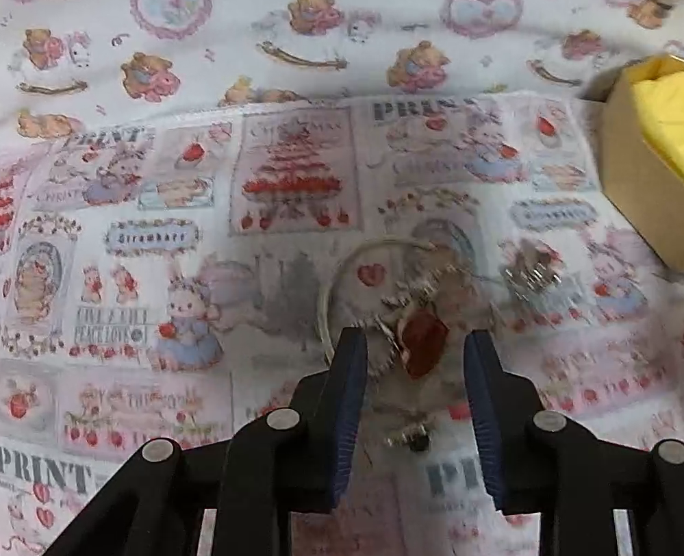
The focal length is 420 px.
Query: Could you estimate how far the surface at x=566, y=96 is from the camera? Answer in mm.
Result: Depth: 193 millimeters.
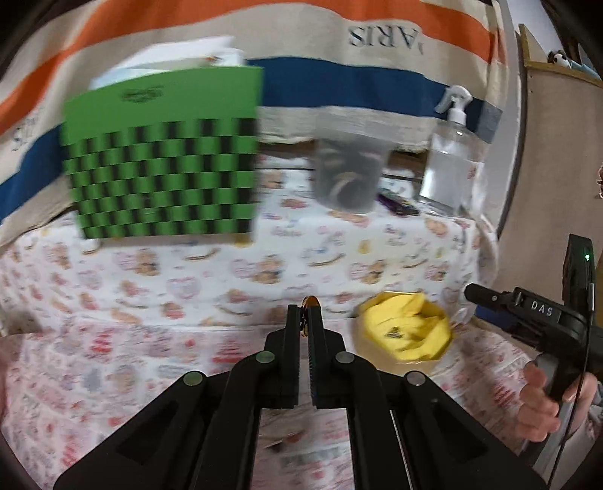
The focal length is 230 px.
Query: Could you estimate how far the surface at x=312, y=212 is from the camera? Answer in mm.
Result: Depth: 240 millimeters.
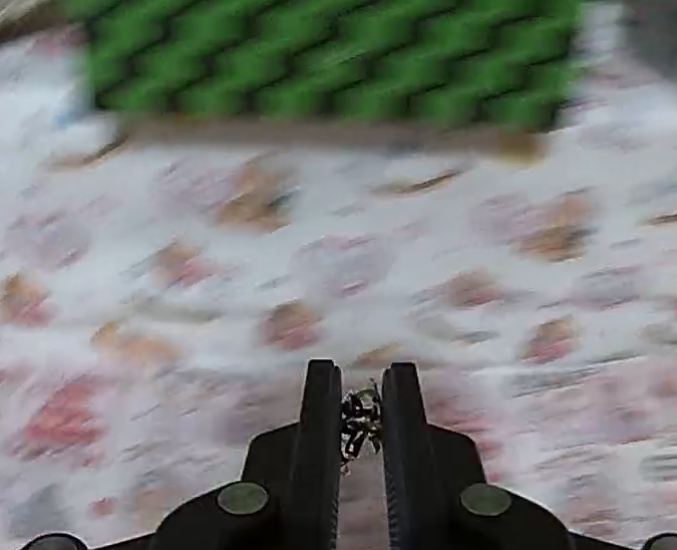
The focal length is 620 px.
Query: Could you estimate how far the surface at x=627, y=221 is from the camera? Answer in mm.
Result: Depth: 262 millimeters.
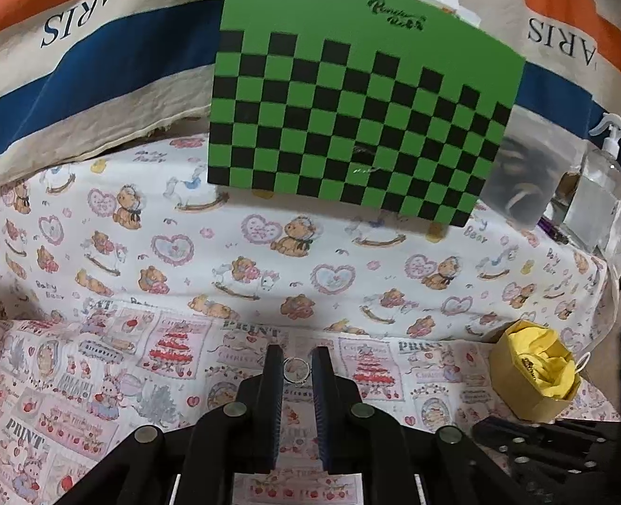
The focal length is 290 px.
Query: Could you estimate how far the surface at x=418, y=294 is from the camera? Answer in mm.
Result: Depth: 252 millimeters.
